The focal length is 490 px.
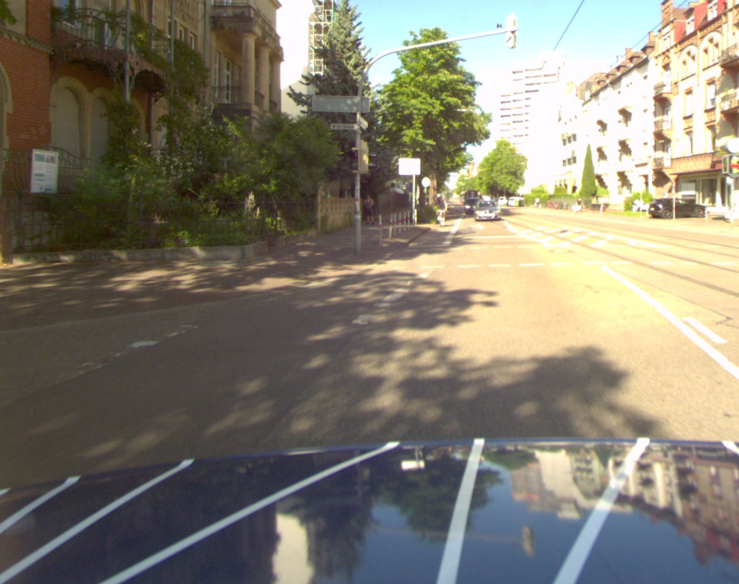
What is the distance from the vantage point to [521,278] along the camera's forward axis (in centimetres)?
955

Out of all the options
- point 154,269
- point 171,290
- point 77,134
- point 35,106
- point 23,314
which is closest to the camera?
point 23,314

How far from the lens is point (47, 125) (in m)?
14.6

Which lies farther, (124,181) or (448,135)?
(448,135)

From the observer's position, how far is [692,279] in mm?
8459

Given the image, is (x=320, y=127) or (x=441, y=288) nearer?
(x=441, y=288)

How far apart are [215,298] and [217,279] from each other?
1.59m

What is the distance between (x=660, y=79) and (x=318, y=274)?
44.6 metres

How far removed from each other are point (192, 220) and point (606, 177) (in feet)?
175

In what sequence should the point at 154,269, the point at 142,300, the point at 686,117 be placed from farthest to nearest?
the point at 686,117 → the point at 154,269 → the point at 142,300

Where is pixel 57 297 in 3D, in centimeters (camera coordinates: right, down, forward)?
(-473, -5, 919)

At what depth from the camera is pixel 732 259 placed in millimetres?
10913

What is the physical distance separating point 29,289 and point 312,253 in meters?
6.25

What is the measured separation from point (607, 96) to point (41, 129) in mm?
57742

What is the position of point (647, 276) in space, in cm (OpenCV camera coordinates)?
(558, -21, 894)

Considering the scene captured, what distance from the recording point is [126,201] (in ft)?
41.0

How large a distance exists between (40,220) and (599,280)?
1156 cm

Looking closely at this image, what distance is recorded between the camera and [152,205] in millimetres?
12476

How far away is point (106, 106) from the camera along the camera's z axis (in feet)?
46.0

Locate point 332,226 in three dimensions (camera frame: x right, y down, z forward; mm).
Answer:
(-1314, -2729, 20607)

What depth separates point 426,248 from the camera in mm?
16190

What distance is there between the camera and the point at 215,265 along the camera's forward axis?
475 inches
